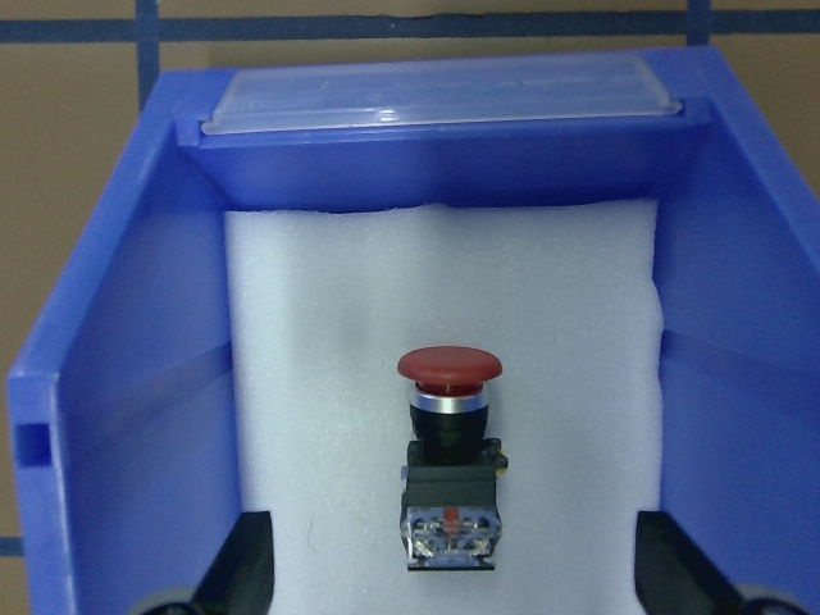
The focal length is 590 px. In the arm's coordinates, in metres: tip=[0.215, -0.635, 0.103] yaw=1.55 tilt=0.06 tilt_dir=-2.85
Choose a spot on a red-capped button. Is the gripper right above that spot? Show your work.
Red-capped button: at (442, 370)
Where the gripper would land: (452, 461)
Offset right in the picture ≈ -0.003 m
Offset up in the picture ≈ 0.034 m
Picture right, in the arm's axes = (cos(yaw), sin(yaw)) = (cos(1.55), sin(1.55)) = (0.021, 1.000)
Picture up, in the arm's axes = (-sin(yaw), cos(yaw)) = (-1.000, 0.021)
Move = offset right × picture right + offset up × picture up = -0.003 × (0.021, 1.000) + 0.034 × (-1.000, 0.021) = (-0.034, -0.002) m
Target = tip + move = (0.215, -0.635) + (-0.034, -0.002) = (0.181, -0.637) m
Length of the move = √((-0.034)² + (-0.002)²) = 0.034 m
Lined up (within 0.02 m)? 0.034 ≥ 0.02, so no
